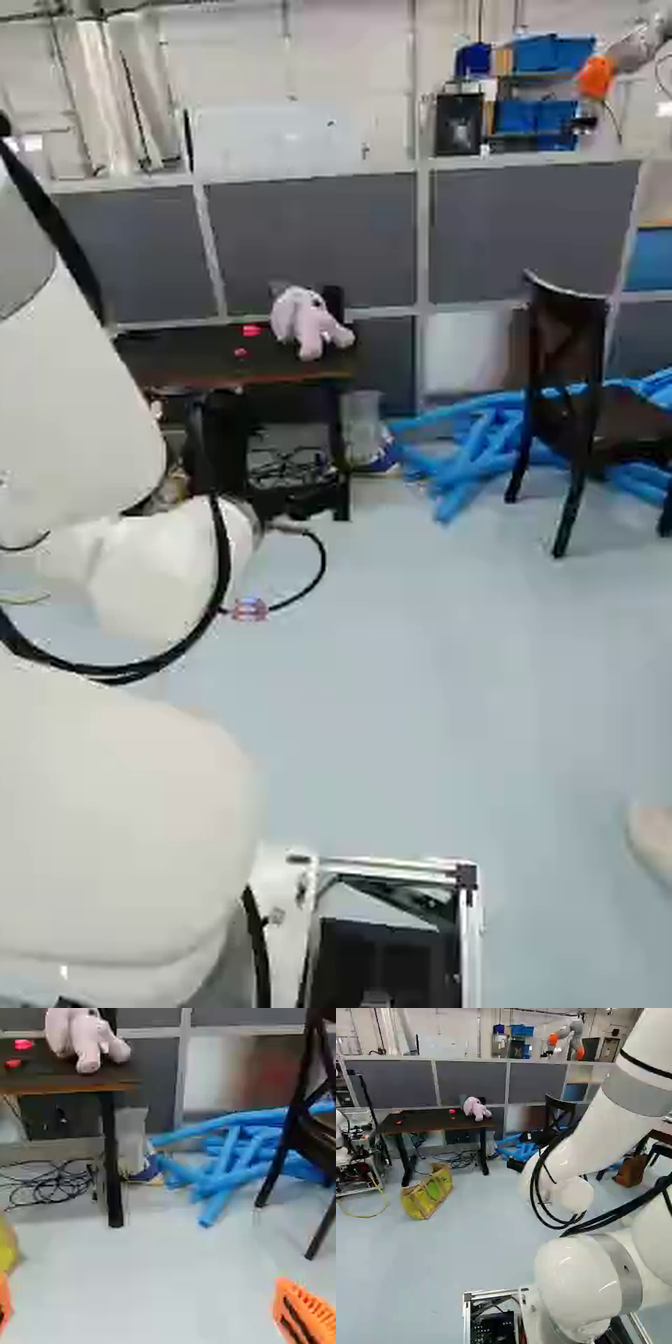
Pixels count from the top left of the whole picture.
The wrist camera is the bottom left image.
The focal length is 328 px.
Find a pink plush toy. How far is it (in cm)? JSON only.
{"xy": [85, 1033], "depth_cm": 105.2}
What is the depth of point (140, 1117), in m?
1.49
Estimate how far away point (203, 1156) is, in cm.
189.2
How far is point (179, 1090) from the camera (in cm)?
170.6
